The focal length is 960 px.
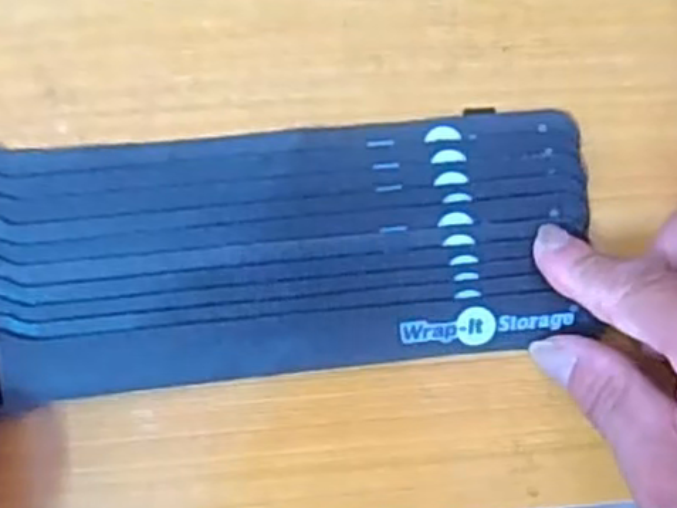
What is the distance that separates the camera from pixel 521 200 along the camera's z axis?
1.013 feet

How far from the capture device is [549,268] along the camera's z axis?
0.974ft

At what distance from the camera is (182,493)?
0.30m

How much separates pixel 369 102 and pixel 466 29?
40 millimetres

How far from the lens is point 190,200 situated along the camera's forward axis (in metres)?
0.31

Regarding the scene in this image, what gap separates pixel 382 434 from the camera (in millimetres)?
306

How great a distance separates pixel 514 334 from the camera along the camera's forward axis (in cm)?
30.7

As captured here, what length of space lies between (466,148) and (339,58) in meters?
0.05

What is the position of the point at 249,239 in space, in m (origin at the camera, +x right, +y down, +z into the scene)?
(-0.027, -0.004, 0.306)

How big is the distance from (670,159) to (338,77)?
0.11 metres

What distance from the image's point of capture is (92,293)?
300mm

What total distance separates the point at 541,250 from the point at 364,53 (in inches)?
3.35

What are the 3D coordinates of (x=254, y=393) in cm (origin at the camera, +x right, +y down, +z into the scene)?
(-2.6, 4.5, 30.6)

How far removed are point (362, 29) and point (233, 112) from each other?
0.162 feet

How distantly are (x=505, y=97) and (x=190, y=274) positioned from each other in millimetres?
117

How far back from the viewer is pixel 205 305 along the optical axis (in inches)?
11.92

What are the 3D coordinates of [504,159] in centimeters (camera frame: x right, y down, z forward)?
(5.4, -3.0, 31.1)

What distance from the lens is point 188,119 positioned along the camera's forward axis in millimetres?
312
